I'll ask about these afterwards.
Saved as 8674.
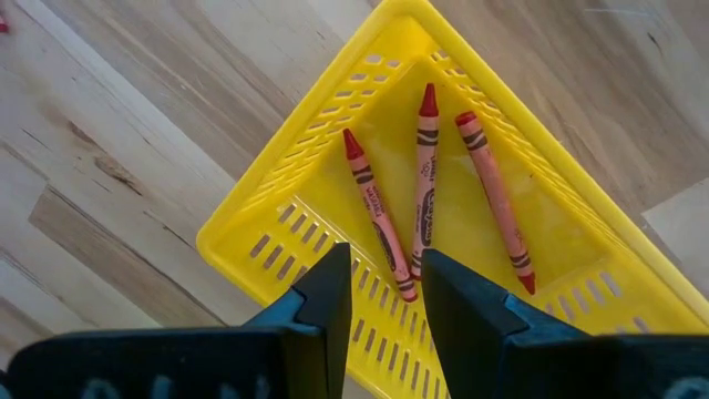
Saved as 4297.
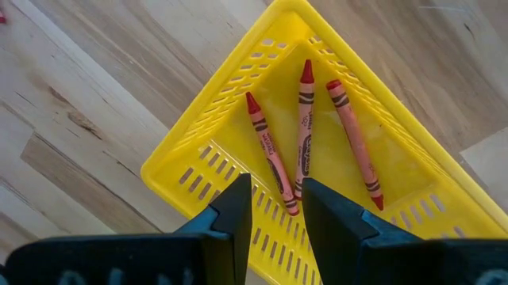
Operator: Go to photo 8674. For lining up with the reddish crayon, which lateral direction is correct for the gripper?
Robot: right
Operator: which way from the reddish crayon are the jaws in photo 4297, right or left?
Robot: left
